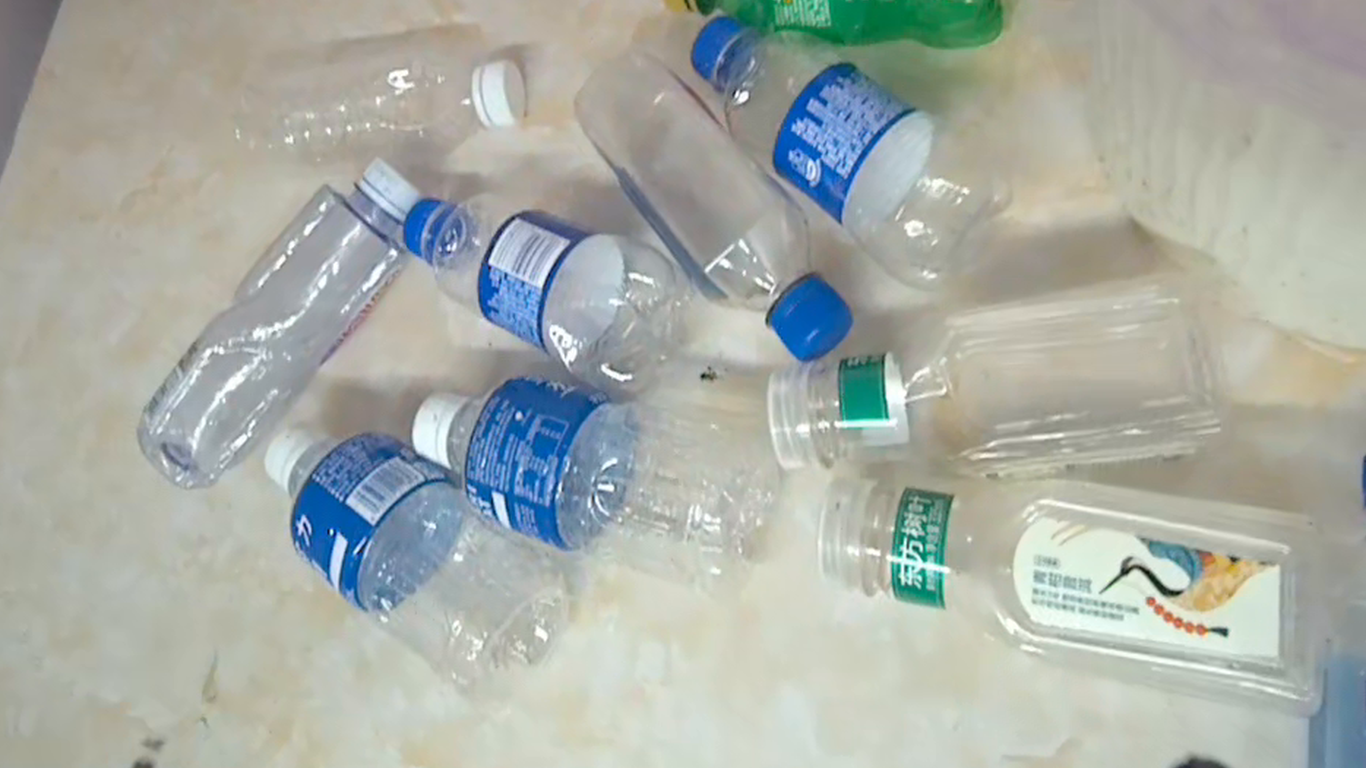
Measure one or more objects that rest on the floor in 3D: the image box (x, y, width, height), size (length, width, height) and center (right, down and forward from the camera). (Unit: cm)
1. clear plastic bottle: [576, 48, 277, 310], [15.7, 5.0, 5.6], [1.7, -7.4, 43.9] cm
2. soda water bottle: [370, 162, 319, 230], [17.5, 5.8, 5.8], [-7.7, -5.5, 46.9] cm
3. clear plastic bottle: [137, 184, 267, 305], [16.3, 4.6, 5.1], [-20.2, -2.2, 51.1] cm
4. clear plastic bottle: [240, 26, 288, 138], [20.0, 7.1, 3.0], [-17.6, -16.5, 54.6] cm

